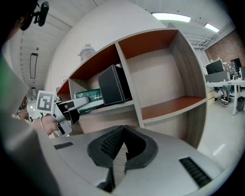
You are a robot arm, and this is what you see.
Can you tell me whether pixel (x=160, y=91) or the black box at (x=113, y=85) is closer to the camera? black box at (x=113, y=85)
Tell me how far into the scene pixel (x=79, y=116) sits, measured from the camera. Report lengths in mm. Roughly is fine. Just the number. 433
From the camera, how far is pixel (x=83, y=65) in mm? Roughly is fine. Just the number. 207
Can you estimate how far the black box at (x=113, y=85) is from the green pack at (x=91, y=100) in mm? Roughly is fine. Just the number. 107
